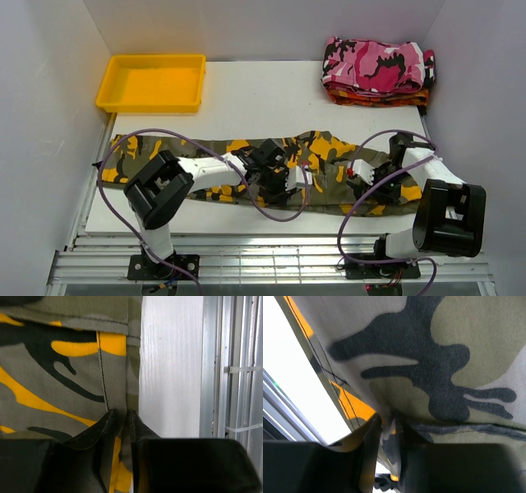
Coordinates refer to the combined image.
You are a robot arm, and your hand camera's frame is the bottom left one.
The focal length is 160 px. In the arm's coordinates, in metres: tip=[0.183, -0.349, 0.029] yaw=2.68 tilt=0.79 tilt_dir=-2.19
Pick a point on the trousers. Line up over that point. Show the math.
Trousers: at (57, 365)
Spot straight below the gripper: (121, 412)
Offset right in the picture ≈ -0.053 m
Offset up in the picture ≈ 0.043 m
Picture right, in the arm's axes = (cos(yaw), sin(yaw)) = (cos(2.68), sin(2.68)) = (-0.895, 0.445)
Picture up, in the arm's axes = (-sin(yaw), cos(yaw)) = (-0.445, -0.895)
Move = offset right * picture right + offset up * picture up = -0.053 * (-0.895, 0.445) + 0.043 * (-0.445, -0.895) = (0.028, -0.062) m
New position = tip + move = (0.183, -0.349) + (0.028, -0.062) = (0.211, -0.411) m
Distance to move = sqrt(0.028^2 + (-0.062)^2) = 0.068 m
Lined up before the move (within 0.02 m)? 0.068 >= 0.02, so no
